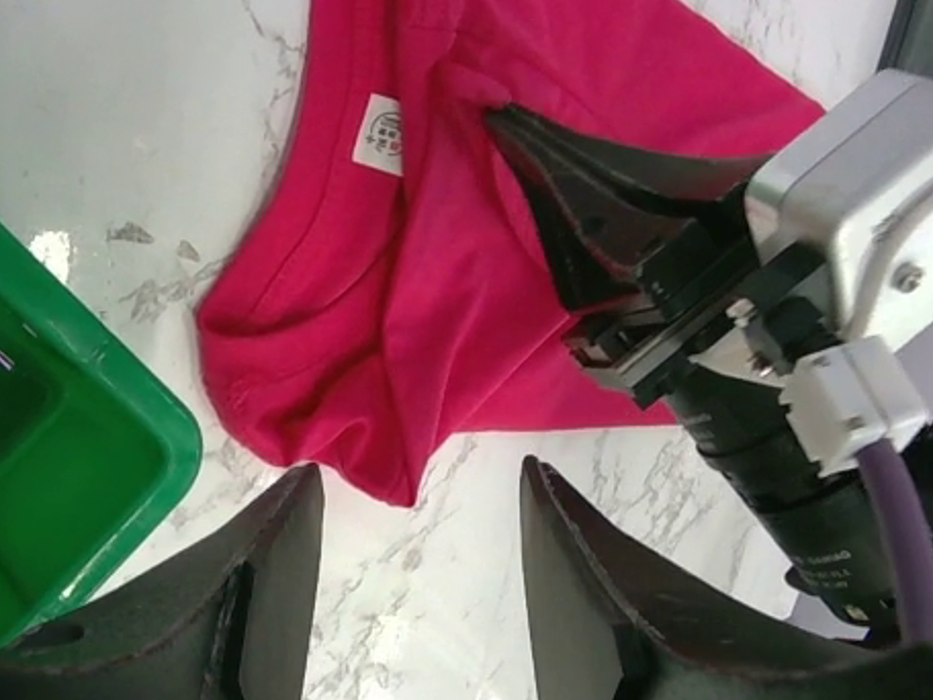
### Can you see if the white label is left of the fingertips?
yes

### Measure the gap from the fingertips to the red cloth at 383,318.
0.17 m

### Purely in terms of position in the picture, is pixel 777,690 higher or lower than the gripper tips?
lower

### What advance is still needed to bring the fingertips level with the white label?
0.17 m

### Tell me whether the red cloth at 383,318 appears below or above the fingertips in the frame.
above

